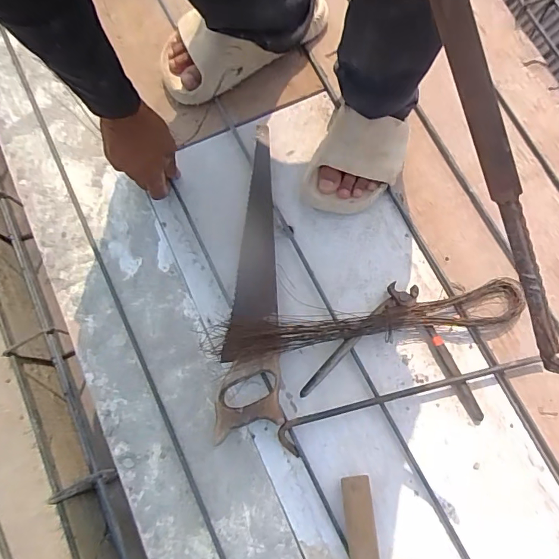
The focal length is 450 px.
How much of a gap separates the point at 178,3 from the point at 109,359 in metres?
0.580

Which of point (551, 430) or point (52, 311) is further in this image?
point (52, 311)

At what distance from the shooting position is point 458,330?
618 millimetres

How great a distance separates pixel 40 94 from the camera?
0.766 metres

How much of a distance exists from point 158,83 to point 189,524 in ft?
2.154

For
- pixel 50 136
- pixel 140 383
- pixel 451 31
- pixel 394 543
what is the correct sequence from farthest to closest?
pixel 50 136, pixel 140 383, pixel 394 543, pixel 451 31

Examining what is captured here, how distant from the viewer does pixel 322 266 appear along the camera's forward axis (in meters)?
0.669

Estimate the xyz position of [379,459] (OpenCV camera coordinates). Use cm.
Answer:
(13.6, 24.5, 57.7)

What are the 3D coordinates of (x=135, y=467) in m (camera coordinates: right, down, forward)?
(-0.185, 0.250, 0.610)

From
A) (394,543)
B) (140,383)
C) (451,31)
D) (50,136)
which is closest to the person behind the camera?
(451,31)

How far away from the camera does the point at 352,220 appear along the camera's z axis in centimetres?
69.1

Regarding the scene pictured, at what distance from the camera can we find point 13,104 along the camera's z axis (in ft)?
2.518

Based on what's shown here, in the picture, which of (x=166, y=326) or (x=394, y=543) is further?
(x=166, y=326)

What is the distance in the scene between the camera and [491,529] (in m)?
0.531

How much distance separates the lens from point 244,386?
2.039 feet

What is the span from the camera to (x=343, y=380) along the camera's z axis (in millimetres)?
606

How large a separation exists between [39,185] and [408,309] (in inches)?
22.55

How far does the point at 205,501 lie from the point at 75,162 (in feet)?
1.737

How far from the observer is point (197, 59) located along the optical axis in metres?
0.720

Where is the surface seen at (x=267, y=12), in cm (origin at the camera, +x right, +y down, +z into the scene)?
(-1.0, -36.3, 64.7)

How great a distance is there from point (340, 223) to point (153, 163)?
0.274 meters

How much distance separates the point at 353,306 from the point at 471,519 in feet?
1.067
